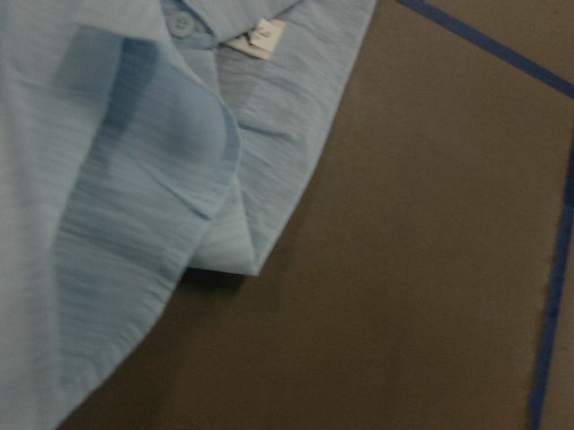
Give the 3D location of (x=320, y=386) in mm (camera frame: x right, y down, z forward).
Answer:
(14, 75, 180)

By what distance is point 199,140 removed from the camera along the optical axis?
0.18 m

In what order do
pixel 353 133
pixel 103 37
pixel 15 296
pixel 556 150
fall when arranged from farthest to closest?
1. pixel 556 150
2. pixel 353 133
3. pixel 103 37
4. pixel 15 296

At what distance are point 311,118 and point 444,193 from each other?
81 millimetres

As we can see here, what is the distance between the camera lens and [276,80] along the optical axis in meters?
0.20

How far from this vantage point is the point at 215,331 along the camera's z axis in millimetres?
172

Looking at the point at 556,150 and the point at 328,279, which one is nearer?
the point at 328,279

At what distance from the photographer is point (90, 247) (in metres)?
0.16

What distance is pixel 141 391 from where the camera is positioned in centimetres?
15.9

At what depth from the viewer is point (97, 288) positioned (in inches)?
6.30

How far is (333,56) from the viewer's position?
214 mm

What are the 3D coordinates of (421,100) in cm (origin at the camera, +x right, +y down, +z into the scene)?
(7.2, -6.2, 22.6)

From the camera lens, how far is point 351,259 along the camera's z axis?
196 millimetres

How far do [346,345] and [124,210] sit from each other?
112mm

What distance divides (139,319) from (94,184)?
0.06m

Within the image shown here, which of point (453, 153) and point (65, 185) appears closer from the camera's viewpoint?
point (65, 185)

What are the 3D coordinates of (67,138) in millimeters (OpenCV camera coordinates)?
(-88, -30, 166)

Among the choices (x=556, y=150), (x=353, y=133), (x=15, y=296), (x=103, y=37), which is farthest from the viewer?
(x=556, y=150)

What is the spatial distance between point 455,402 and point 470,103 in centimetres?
16.0

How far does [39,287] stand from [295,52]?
154mm

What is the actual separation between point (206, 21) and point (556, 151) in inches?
8.41

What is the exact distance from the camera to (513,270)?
22.2 cm

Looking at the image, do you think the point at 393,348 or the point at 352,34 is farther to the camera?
the point at 352,34
